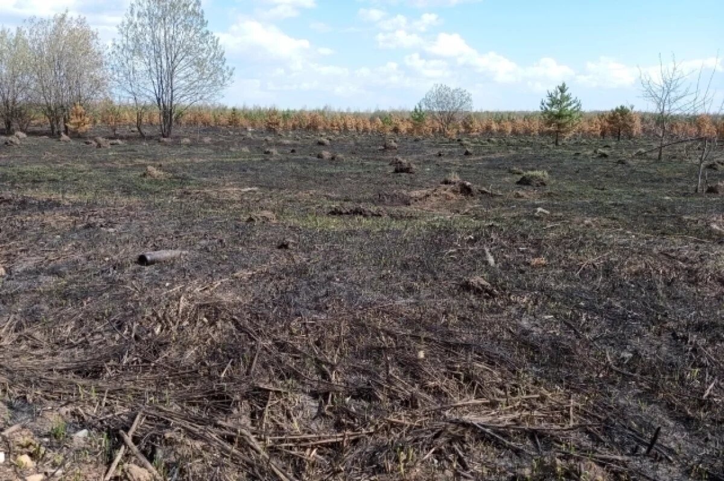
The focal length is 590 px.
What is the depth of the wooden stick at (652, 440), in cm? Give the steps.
Edge pixels: (660, 426), (645, 455)
Actual size: about 18.4 cm
Apparent size = sqrt((660 - 645)^2 + (455 - 426)^2) = 33 px
Depth = focal length * actual size / apparent size = 590 * 18.4 / 33 = 329.0 cm
